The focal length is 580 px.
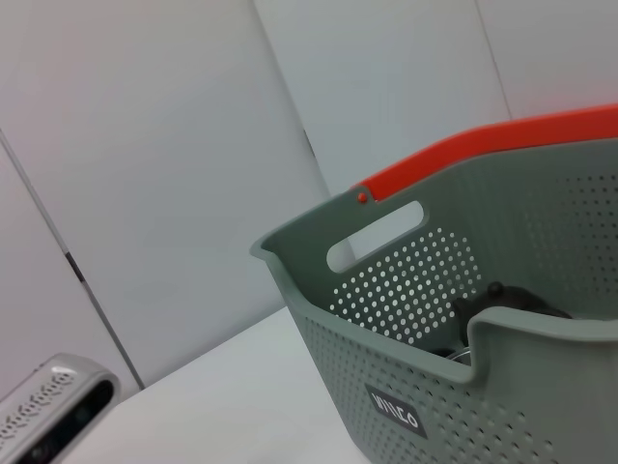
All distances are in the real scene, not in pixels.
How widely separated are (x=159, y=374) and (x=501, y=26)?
25.66 inches

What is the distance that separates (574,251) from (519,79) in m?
0.159

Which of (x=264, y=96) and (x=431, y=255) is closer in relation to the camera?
(x=431, y=255)

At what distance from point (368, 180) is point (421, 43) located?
0.556 feet

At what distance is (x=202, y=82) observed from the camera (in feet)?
2.722

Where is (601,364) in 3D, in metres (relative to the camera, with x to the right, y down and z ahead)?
(0.094, 0.043, 0.193)

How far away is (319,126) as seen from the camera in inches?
33.53

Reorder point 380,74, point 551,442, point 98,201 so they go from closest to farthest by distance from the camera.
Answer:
point 551,442 → point 380,74 → point 98,201

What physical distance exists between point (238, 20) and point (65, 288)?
1.453ft

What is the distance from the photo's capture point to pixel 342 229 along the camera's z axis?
52.7 cm

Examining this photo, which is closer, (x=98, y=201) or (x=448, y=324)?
(x=448, y=324)

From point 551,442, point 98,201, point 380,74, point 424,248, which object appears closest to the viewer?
point 551,442

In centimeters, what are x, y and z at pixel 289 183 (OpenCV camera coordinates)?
(-4.0, -7.8, 89.9)

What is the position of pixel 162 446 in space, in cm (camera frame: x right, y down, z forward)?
(-16.8, 23.4, 65.2)

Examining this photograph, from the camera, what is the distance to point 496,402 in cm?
25.4

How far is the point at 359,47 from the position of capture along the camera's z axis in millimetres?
690

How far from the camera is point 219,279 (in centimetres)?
87.8

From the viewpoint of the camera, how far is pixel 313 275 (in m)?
0.513

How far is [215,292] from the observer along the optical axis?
0.878 m

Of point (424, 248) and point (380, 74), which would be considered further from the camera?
point (380, 74)

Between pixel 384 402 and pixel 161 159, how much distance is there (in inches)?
22.37

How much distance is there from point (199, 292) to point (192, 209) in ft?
0.408

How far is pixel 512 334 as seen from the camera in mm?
215
